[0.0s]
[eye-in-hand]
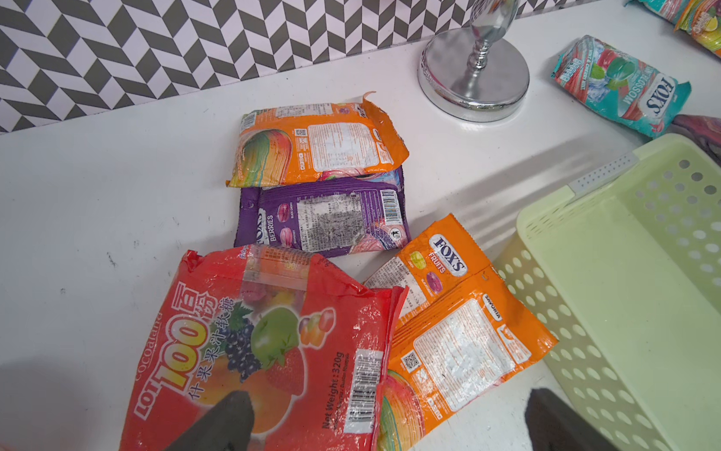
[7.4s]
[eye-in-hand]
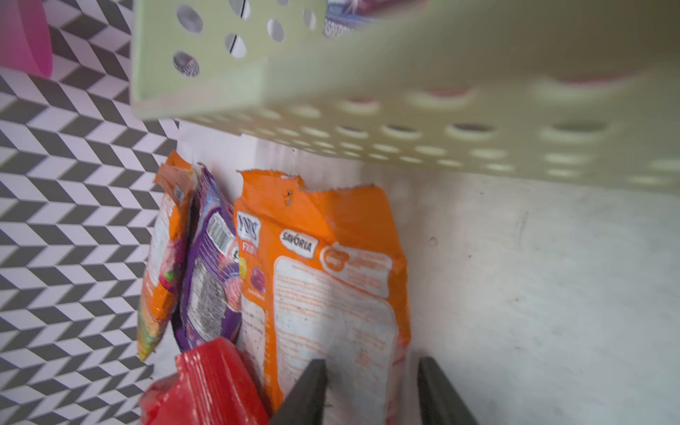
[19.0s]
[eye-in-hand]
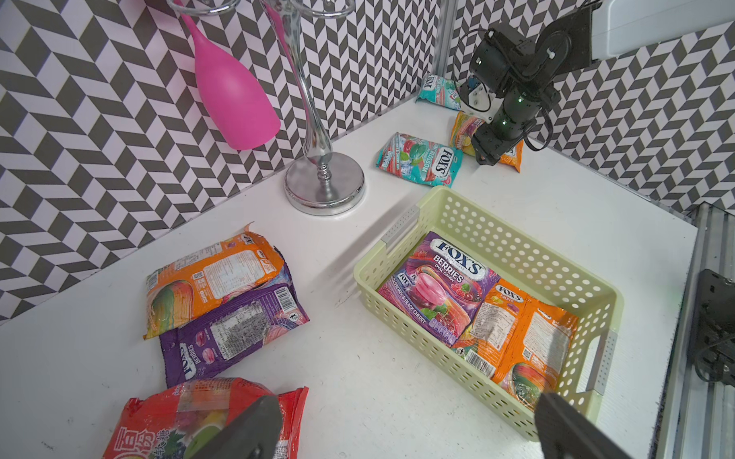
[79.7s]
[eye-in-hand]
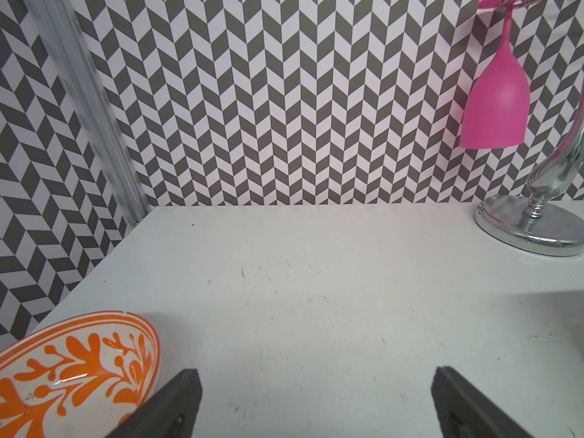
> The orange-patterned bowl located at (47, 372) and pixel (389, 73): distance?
20.0 in
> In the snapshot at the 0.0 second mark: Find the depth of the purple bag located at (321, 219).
11.0 in
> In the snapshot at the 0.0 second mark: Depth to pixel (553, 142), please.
14.1 in
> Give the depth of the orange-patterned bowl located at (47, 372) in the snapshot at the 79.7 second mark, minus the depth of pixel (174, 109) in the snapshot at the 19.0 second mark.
-8.5 in
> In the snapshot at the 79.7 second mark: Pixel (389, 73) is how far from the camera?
15.1 in
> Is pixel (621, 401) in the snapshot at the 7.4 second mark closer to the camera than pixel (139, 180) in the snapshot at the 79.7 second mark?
Yep
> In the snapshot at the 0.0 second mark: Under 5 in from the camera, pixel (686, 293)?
Nope
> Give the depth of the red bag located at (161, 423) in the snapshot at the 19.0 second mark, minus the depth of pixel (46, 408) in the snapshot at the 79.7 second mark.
3.2 in
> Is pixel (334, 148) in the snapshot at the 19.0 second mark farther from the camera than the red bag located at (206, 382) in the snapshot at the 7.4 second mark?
Yep
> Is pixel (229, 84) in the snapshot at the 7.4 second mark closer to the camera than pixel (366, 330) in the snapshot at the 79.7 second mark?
Yep
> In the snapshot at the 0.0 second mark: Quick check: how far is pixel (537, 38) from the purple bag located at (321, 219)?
17.7 in
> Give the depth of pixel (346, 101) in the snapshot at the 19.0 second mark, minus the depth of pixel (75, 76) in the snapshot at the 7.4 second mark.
13.8 in
